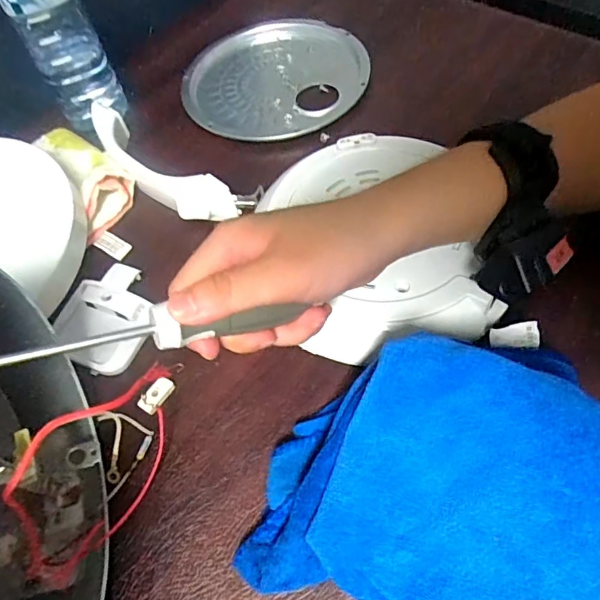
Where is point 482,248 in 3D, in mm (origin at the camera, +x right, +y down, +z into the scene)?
(107, -30, 296)

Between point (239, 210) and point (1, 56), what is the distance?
0.818 ft

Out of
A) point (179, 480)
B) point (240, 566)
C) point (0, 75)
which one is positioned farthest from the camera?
point (0, 75)

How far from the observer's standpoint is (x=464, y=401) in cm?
25.0

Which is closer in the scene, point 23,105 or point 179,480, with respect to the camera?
point 179,480

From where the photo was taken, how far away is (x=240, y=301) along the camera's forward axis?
0.223 metres

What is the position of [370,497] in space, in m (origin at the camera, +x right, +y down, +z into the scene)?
(0.035, 0.097, 0.249)

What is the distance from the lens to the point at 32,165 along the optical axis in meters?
0.424

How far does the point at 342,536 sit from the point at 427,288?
0.540ft

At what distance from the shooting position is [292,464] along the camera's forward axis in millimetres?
295

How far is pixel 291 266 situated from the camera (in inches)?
8.73

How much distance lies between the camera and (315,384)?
337 millimetres

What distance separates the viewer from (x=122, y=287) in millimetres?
379

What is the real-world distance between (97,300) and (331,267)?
0.732 feet

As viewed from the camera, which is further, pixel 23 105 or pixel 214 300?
pixel 23 105

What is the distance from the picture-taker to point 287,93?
0.500m

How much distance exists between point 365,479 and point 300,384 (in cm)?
9.9

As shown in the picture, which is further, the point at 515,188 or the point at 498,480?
the point at 515,188

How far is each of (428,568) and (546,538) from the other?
0.184ft

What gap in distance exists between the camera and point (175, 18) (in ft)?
2.002

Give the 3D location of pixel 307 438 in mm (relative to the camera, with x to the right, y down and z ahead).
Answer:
(4, 83, 303)

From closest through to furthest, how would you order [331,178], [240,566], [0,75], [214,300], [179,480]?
1. [214,300]
2. [240,566]
3. [179,480]
4. [331,178]
5. [0,75]

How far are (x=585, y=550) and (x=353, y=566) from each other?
0.342 feet
